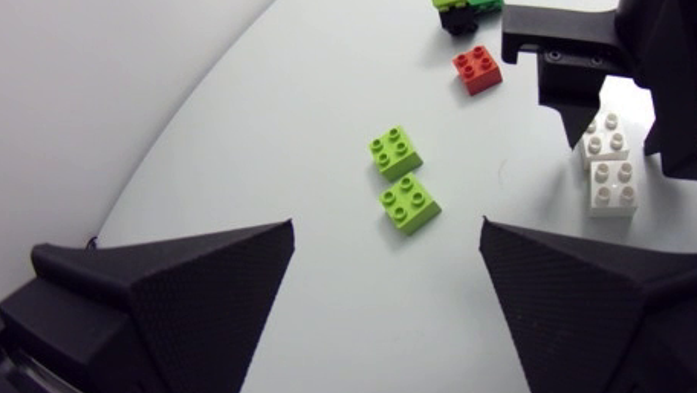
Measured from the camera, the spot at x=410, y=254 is 244 mm away.
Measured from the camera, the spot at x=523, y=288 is 80 mm away.
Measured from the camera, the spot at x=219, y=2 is 544 mm away.
